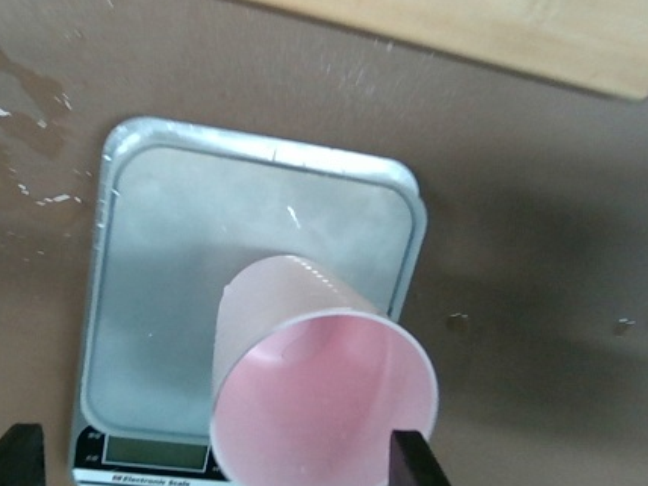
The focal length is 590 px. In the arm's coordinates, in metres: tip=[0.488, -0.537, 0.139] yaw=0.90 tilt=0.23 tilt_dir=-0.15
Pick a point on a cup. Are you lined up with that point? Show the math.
Cup: pixel (318, 376)
Where the gripper would land: (210, 389)
Error right in the image ~ 0.049 m
Error up in the image ~ -0.028 m (measured in the arm's xy plane; from this camera angle, the point appears above the landing spot)
Image right, in the arm's axes = (cos(yaw), sin(yaw)) = (cos(0.90), sin(0.90)) = (0.622, 0.783)
Image up, in the arm's axes = (-sin(yaw), cos(yaw)) = (-0.783, 0.622)
Move = error right * image right + error up * image up = 0.049 * (0.622, 0.783) + (-0.028) * (-0.783, 0.622) = (0.052, 0.021) m
Target = tip + move = (0.488, -0.537) + (0.052, 0.021) = (0.540, -0.516) m
Length of the move = sqrt(0.052**2 + 0.021**2) = 0.056 m
Lined up (within 0.02 m)? 0.056 >= 0.02, so no
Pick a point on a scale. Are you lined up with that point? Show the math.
Scale: pixel (200, 202)
Where the gripper would land: (210, 389)
Error right in the image ~ 0.001 m
Error up in the image ~ 0.050 m
Image right, in the arm's axes = (cos(yaw), sin(yaw)) = (cos(0.90), sin(0.90)) = (0.622, 0.783)
Image up, in the arm's axes = (-sin(yaw), cos(yaw)) = (-0.783, 0.622)
Move = error right * image right + error up * image up = 0.001 * (0.622, 0.783) + 0.050 * (-0.783, 0.622) = (-0.039, 0.032) m
Target = tip + move = (0.488, -0.537) + (-0.039, 0.032) = (0.449, -0.505) m
Length of the move = sqrt((-0.039)**2 + 0.032**2) = 0.050 m
Lined up (within 0.02 m)? 0.050 >= 0.02, so no
